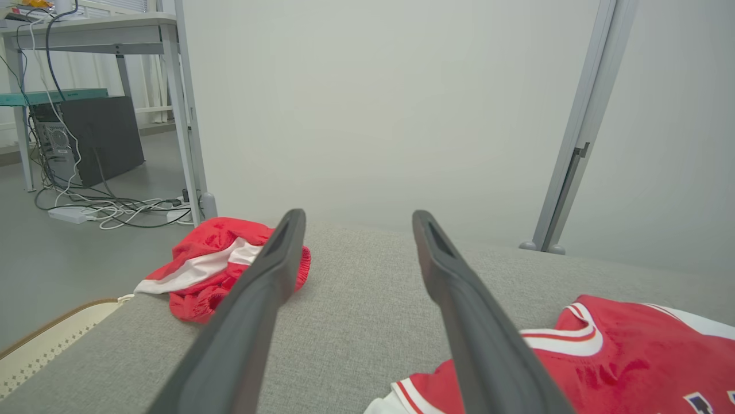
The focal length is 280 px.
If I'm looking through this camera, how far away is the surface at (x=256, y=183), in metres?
Estimated at 0.860 m.
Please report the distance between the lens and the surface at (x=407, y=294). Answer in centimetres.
Maybe 32.4 cm.
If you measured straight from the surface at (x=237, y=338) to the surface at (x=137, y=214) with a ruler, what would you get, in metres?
1.583 m or so.
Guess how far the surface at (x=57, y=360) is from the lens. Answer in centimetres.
It's roughly 23.6 cm from the lens.
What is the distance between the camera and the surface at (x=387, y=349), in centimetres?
Estimated at 25.6 cm.
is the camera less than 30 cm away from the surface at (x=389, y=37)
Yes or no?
No
